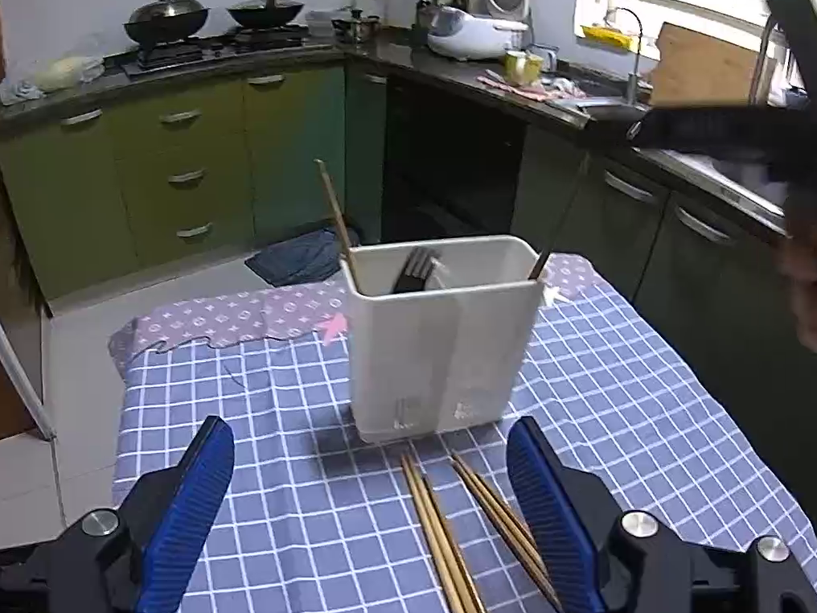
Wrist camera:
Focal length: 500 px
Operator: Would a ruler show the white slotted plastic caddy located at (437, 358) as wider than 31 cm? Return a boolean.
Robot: False
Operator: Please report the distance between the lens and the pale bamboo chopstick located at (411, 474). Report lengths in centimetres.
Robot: The camera is 39.0 cm from the pale bamboo chopstick located at (411, 474).
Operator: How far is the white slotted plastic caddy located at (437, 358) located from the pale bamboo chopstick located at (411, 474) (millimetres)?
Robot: It's about 106 mm.
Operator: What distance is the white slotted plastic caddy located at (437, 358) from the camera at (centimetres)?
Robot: Roughly 36.1 cm.
